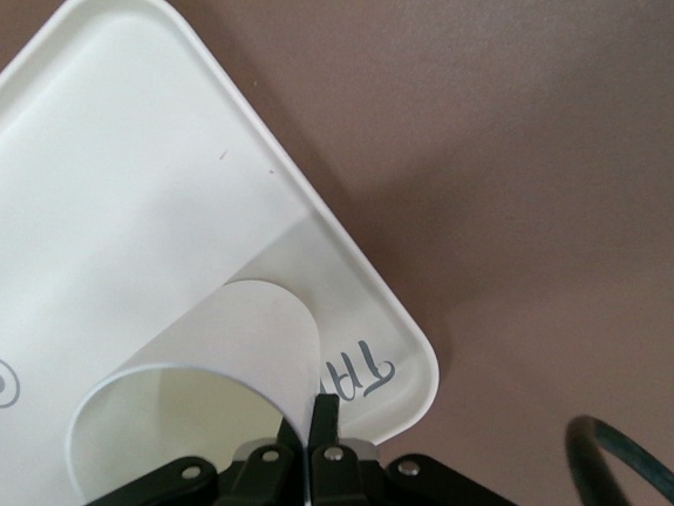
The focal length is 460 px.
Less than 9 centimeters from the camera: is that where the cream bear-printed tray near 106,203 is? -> no
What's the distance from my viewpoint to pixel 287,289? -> roughly 20.2 centimeters
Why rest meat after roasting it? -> To help it keep its juices
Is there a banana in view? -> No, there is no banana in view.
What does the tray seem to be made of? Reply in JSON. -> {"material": "plastic"}
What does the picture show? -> A black gripper holds the rim of a white cup-like cylinder lying over a white tray with grey printing, on a brown surface.
